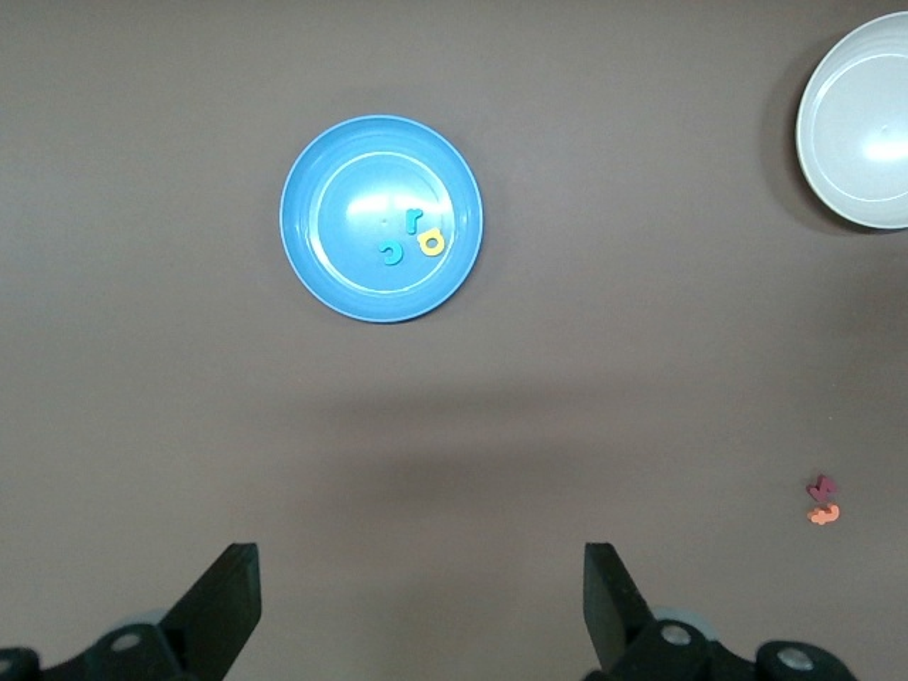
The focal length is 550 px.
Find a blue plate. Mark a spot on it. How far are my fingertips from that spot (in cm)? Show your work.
Where the fingertips would meet: pixel (423, 554), depth ≈ 16.4 cm
Blue plate: pixel (341, 277), depth ≈ 55.5 cm
Forward = object depth − fingertip depth = 55.5 − 16.4 = 39.1 cm
Right of the fingertips ≈ -10.8 cm
Down from the fingertips ≈ -13.2 cm
Distance = √(forward² + right² + down²) = √(39.1² + (-10.8)² + (-13.2)²) = 42.7 cm
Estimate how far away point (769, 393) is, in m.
0.581
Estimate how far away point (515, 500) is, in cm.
59.7
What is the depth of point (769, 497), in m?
0.598
